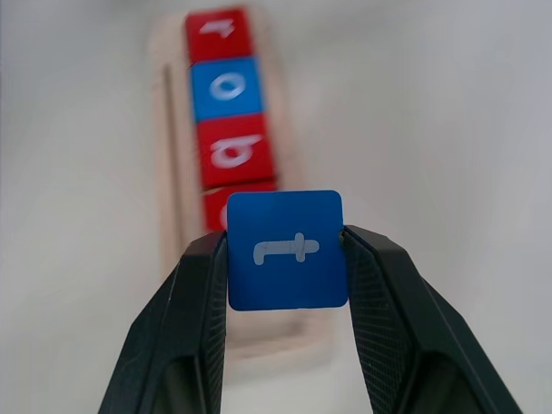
Operator: how far is the spot at (290, 110) from the spot at (383, 245) in real life
Robot: 10.8 centimetres
Operator: Work out how far the spot at (290, 110) is from the camera's viewpoint.
Robot: 17.2 centimetres
Operator: Camera distance of the spot at (383, 245)?
Robot: 8.0 centimetres
Operator: Is the spot at (208, 267) more distant from the camera than 5 centimetres? (yes/no)
Robot: Yes
Operator: Could you estimate how far the spot at (259, 222) is from the camera?
Robot: 9.8 centimetres
Operator: More than 10 centimetres between the camera and the spot at (183, 85)? (yes/no)
Robot: Yes
Operator: How much distance lies between the spot at (259, 222) and the spot at (230, 99), point to point?
Robot: 9.4 centimetres
Operator: I want to know how far the spot at (230, 99) is from the camera.
Robot: 17.2 centimetres
